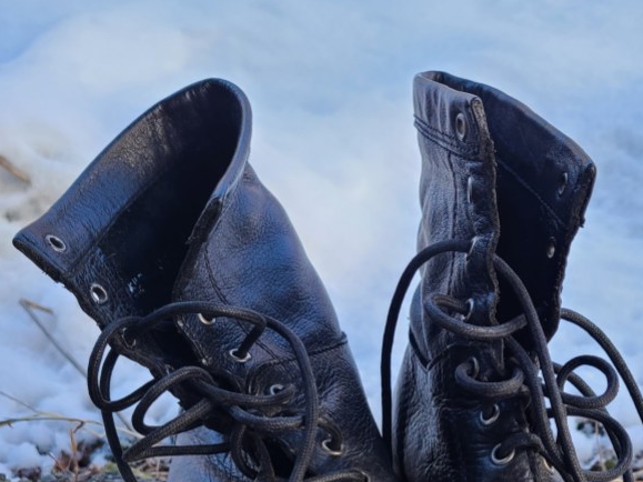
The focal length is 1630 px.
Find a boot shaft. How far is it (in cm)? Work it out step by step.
Location: (183, 234)
Edge pixels: (99, 157), (310, 348)
Span in the image = √((310 - 99)² + (348 - 157)²) = 285 px
Physical span ≈ 10.9 cm
Distance from the camera = focal length × physical span / span in the image = 1630 × 10.9 / 285 = 62.3 cm
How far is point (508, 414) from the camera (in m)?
0.621
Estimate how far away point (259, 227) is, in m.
0.642
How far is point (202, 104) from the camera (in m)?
0.637
